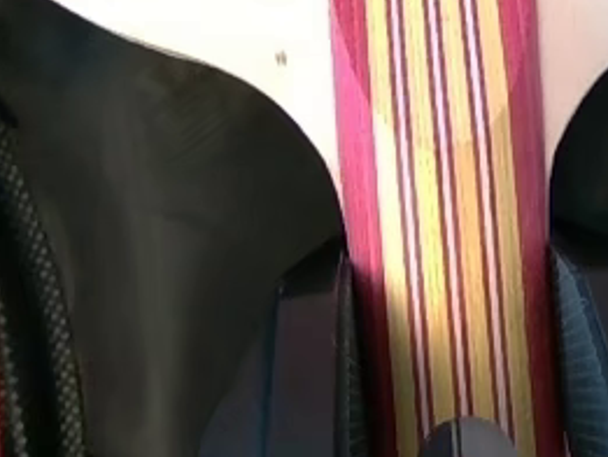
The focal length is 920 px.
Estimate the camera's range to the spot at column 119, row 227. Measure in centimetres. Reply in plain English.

The estimated depth of the spot at column 119, row 227 from the camera is 14 centimetres.

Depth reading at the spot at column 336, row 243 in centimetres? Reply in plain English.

The spot at column 336, row 243 lies at roughly 12 centimetres from the camera.

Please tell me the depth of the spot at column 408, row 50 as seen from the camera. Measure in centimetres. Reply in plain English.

The camera is separated from the spot at column 408, row 50 by 11 centimetres.

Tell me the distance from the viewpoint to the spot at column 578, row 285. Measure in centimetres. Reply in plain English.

The camera is separated from the spot at column 578, row 285 by 10 centimetres.

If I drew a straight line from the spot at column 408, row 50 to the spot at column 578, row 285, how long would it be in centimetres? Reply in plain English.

Measured in 3D, the distance from the spot at column 408, row 50 to the spot at column 578, row 285 is 3 centimetres.

